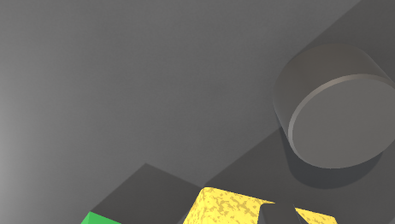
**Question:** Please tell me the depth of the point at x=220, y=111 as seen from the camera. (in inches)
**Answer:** 7.1 in

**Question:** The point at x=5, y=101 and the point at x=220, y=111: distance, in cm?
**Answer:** 8.6 cm

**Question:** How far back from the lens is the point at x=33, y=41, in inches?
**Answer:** 6.1 in

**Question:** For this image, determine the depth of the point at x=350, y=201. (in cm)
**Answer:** 21.7 cm

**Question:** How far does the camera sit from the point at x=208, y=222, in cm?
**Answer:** 18.4 cm

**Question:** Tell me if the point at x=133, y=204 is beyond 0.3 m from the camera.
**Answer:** no

